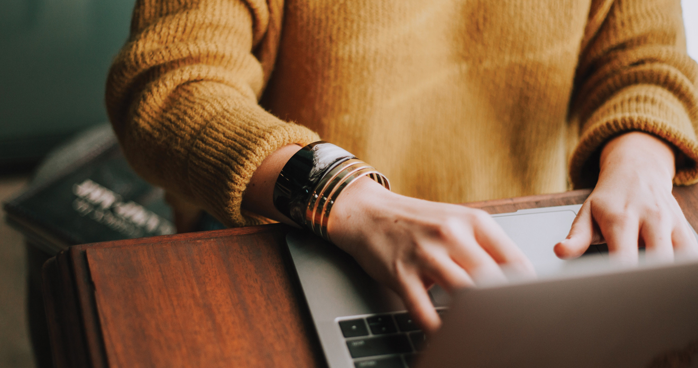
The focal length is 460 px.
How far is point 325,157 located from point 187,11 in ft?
0.82

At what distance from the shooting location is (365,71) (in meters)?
0.60

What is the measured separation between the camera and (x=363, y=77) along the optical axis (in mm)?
605

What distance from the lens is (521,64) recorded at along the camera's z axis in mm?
662

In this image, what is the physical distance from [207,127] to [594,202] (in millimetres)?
378

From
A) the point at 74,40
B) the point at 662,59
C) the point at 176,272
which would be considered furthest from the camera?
the point at 74,40

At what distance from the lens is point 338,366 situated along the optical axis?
30cm

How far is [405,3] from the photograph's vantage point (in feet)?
1.92

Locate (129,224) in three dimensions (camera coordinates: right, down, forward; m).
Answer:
(-0.55, 0.10, 1.16)

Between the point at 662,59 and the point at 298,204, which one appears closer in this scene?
the point at 298,204

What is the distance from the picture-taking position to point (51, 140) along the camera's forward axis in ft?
5.38

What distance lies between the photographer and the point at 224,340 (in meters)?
0.31

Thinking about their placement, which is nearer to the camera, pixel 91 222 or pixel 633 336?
pixel 633 336

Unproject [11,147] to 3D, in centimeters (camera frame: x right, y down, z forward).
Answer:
(-116, -12, 159)

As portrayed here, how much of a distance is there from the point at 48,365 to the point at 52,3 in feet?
3.81

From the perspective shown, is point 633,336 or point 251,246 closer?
point 633,336

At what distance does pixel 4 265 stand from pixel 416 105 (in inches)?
52.9

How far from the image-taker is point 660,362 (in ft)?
1.02

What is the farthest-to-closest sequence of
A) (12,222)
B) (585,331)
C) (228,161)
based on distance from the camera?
(12,222)
(228,161)
(585,331)

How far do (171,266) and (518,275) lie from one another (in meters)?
0.26

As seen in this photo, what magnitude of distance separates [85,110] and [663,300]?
71.7 inches

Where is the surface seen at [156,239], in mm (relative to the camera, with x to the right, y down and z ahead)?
(-156, 45, 376)

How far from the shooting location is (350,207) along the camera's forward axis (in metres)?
0.39
